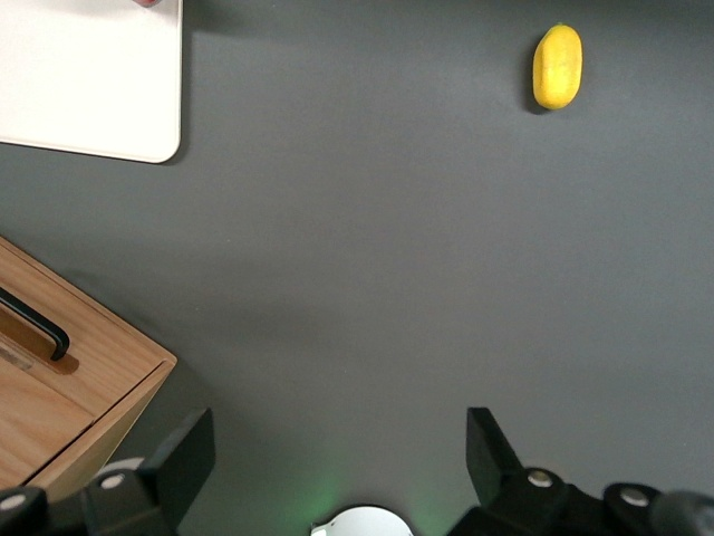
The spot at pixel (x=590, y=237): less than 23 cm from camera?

No

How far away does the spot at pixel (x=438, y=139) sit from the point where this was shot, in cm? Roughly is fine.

~53 cm

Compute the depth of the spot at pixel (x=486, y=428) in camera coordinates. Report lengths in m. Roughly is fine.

~0.12 m

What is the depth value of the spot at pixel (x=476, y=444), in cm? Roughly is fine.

~12 cm

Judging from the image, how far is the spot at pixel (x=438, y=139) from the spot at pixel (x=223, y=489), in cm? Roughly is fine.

~62 cm

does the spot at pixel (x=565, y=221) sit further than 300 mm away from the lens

Yes

